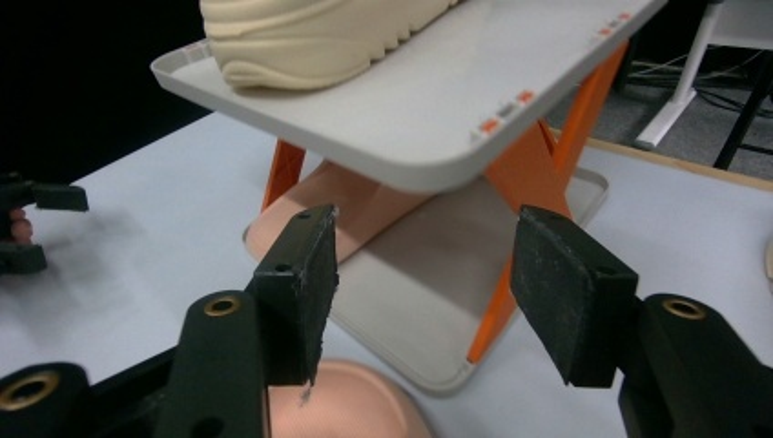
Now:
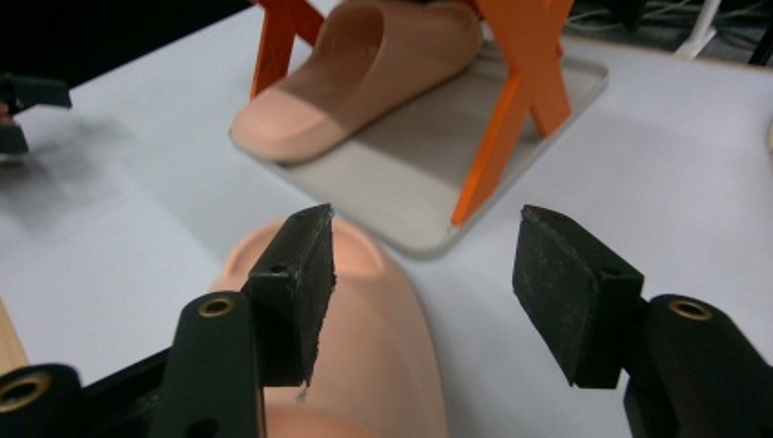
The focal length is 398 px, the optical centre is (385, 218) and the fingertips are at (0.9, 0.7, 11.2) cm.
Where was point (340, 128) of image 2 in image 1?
[352, 241]
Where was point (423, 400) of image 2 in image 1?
out of view
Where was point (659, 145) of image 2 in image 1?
[661, 265]
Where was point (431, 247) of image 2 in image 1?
[447, 386]
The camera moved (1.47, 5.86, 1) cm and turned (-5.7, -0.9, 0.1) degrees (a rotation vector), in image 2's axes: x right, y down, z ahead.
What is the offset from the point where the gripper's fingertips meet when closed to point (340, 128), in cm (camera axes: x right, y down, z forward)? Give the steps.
Match in image 1: (352, 241)
Lens distortion: small
Without the rotation = (352, 241) rotated by (5.7, 0.9, -0.1) degrees = (358, 201)
Shift in y = 201 - 128 = 73 px
Pixels from centre = 201 - 218 = -17 px
Depth = (focal length * move down - pixels from centre * move ahead) / shift = (398 * 5.86 - (-17) * 1) / 73 = (2332.28 - (-17)) / 73 = 2349.28 / 73 = 32.2 cm
Right of the camera = (x - centre x) * depth / focal length = (340 - 385) * 32.2 / 398 = -3.6 cm
Down from the camera = (y - centre y) * depth / focal length = (128 - 218) * 32.2 / 398 = -7.3 cm
Offset = (right, down, depth) - fingertips = (-3.6, -7.3, 32.2) - (0.9, 0.7, 11.2) = (-4.5, -8.0, 21.0) cm
Between the fingers? no
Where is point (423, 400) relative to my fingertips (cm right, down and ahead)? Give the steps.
Match in image 1: out of view, so can't triangulate
Depth by eye: about 15.2 cm
Right of the camera = (x - centre x) * depth / focal length = (423 - 385) * 15.2 / 398 = 1.5 cm
Down from the camera = (y - centre y) * depth / focal length = (400 - 218) * 15.2 / 398 = 7.0 cm
Offset = (right, down, depth) - fingertips = (1.5, 7.0, 15.2) - (0.9, 0.7, 11.2) = (0.6, 6.3, 4.0) cm
Between the fingers? no
